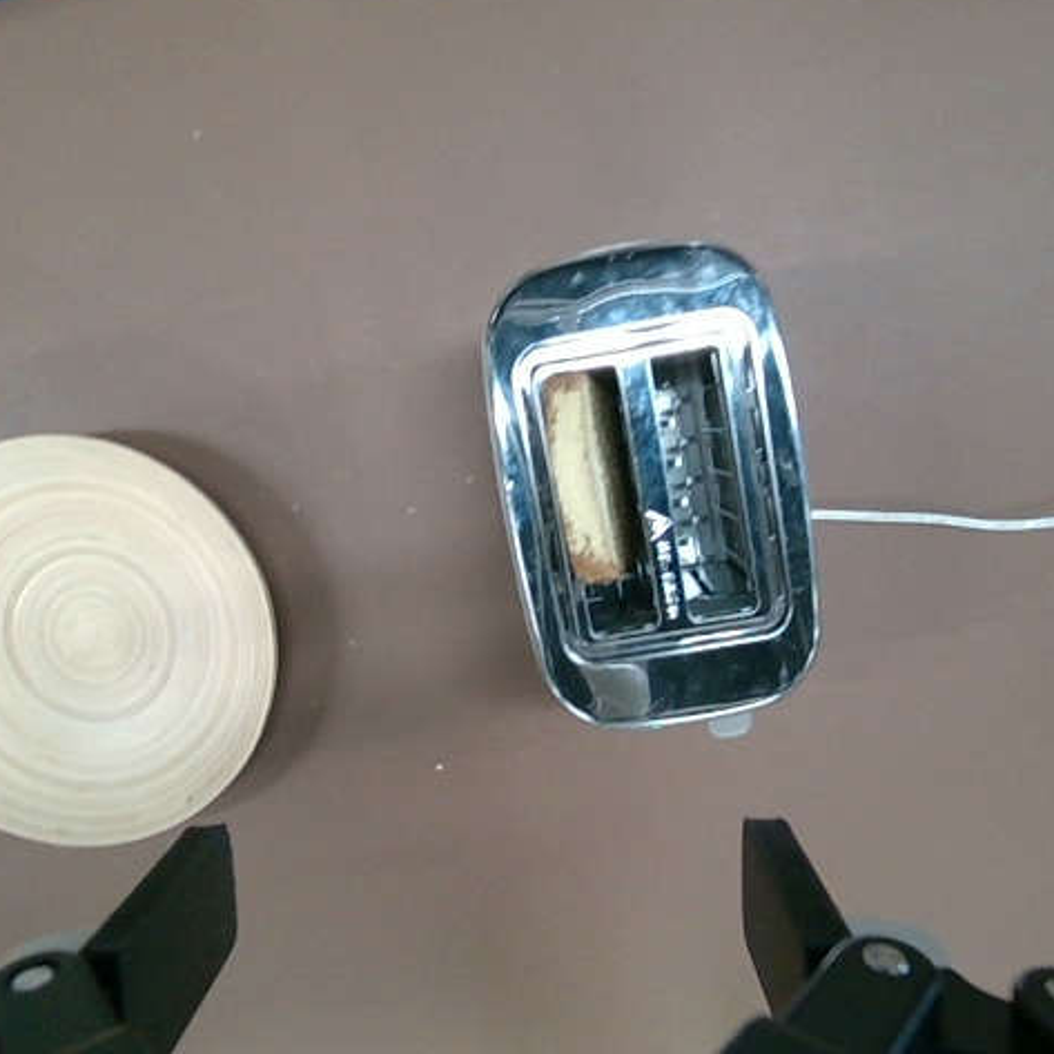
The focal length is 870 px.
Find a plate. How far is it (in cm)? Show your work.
Pixel: (74, 651)
Endpoints: (72, 437), (72, 843)
Size in pixels = 843 - 437 = 406 px
Physical size ≈ 30.6 cm
Distance from the camera = focal length * physical size / size in pixels = 870 * 30.6 / 406 = 65.6 cm
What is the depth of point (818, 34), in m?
0.58
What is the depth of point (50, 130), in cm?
61.0
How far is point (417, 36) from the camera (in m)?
0.59
